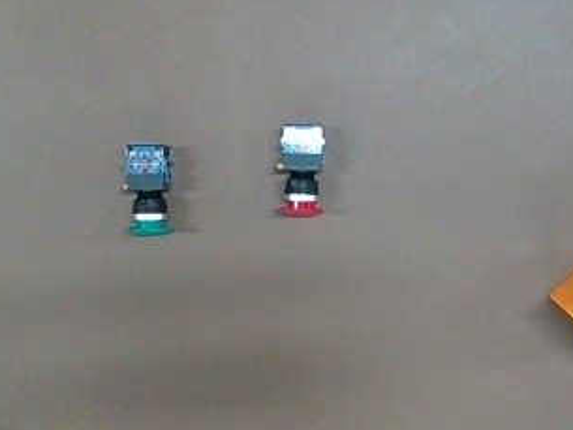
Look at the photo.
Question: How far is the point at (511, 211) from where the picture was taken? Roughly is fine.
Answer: ~25 in

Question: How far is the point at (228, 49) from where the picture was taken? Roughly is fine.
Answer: ~25 in

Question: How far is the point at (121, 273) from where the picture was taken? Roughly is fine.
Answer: ~27 in

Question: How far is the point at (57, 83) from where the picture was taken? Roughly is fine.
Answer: ~26 in

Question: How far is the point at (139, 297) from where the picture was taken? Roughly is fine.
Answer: ~27 in

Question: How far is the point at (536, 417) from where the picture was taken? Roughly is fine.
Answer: ~26 in

